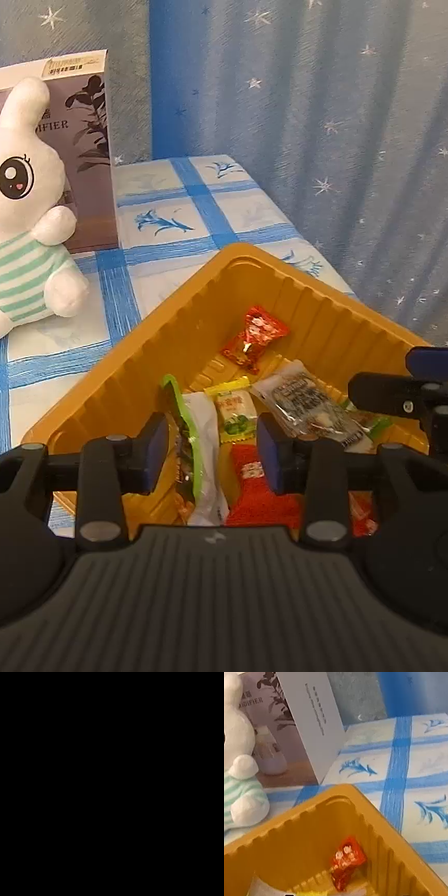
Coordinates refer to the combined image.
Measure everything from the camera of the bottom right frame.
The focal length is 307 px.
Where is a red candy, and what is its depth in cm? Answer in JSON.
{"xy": [346, 861], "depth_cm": 26.5}
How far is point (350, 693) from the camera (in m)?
0.520
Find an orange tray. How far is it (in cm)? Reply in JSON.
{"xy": [283, 841], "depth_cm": 27.6}
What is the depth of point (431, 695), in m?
0.501
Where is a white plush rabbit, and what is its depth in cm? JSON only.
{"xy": [226, 759], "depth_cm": 33.2}
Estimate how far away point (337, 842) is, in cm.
29.3
